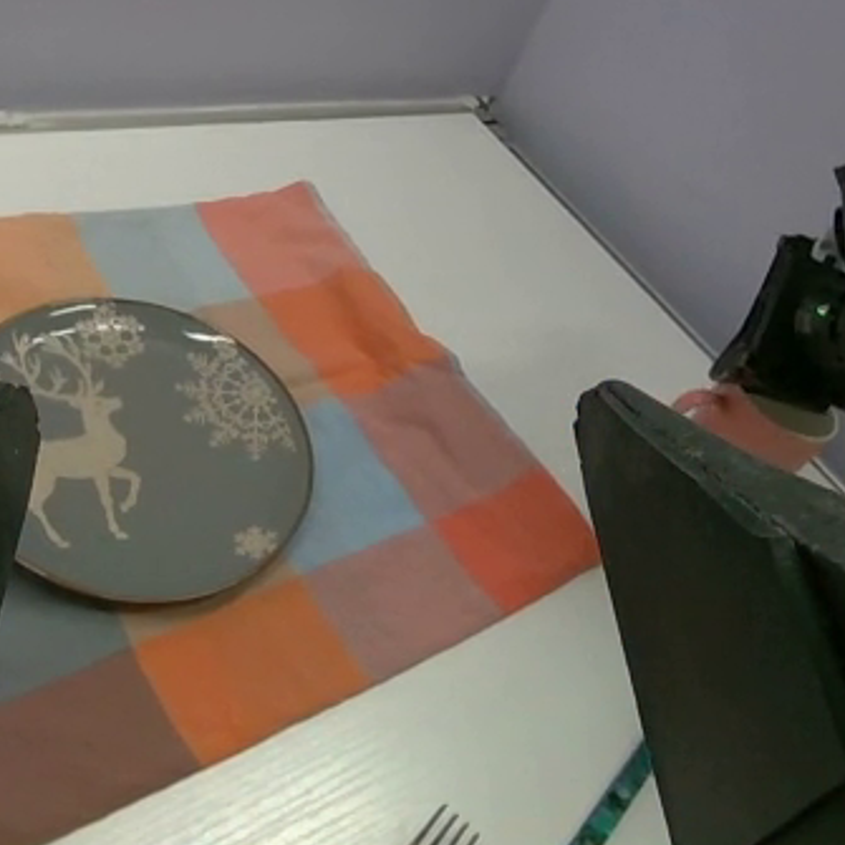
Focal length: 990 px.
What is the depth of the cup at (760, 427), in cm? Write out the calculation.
Physical size ≈ 10.3 cm
Opposite edges: (675, 403), (823, 446)
Apparent size = √((823 - 675)² + (446 - 403)²) = 154 px
Depth = focal length · physical size / apparent size = 990 · 10.3 / 154 = 66.2 cm
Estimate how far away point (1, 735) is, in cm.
43.5
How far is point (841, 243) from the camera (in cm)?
53.9
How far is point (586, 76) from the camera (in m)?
1.01
